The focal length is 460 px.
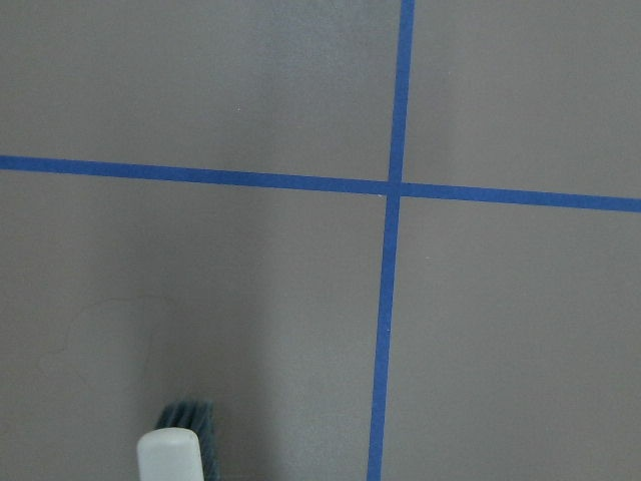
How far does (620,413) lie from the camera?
0.342m

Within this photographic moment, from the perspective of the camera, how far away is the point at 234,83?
33.1 centimetres

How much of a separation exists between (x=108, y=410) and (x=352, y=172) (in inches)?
9.66

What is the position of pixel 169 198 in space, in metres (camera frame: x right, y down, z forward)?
(-0.109, -0.029, 0.332)

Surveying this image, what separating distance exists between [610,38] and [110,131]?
0.367m

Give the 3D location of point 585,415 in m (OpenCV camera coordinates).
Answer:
(0.195, 0.130, 0.341)

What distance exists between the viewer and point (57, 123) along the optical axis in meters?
0.329

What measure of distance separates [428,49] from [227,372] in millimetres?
274

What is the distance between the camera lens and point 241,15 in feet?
1.083

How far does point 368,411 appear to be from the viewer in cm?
33.7

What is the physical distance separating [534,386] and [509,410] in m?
0.026

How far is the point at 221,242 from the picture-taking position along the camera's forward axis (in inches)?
13.13

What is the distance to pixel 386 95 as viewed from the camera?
33.3 cm

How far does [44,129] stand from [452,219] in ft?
0.981

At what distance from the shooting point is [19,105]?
0.328 meters

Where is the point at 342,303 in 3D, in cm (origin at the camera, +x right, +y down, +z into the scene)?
(1.5, 4.7, 33.6)

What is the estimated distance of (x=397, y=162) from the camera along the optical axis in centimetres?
33.5

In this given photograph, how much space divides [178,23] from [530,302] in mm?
323
